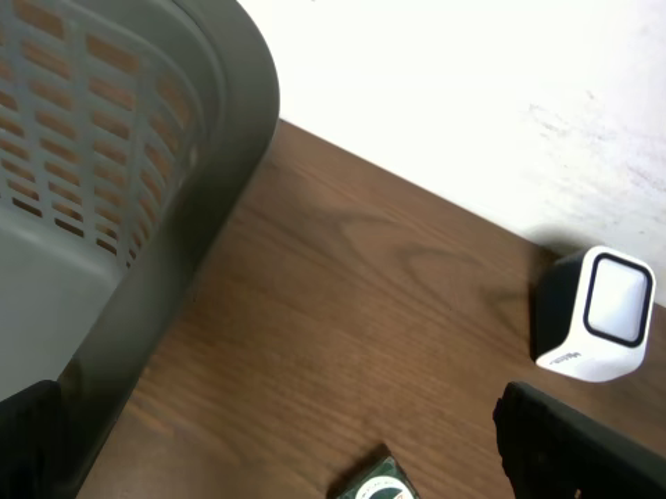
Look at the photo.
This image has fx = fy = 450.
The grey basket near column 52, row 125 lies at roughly 9.9 in from the camera.
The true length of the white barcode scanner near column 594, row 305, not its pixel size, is 5.5 in.
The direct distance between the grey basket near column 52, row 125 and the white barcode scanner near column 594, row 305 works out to 19.4 in.
